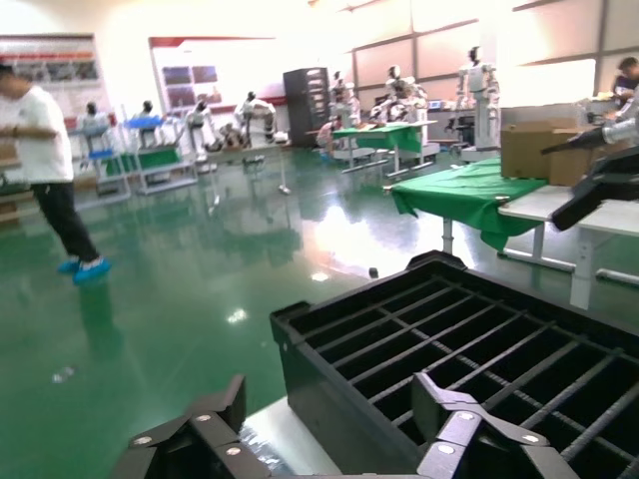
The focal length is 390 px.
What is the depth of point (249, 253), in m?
3.393
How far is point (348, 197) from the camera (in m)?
4.784
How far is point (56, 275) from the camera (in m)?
3.365
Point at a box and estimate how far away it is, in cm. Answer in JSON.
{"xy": [524, 139], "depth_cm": 170.2}
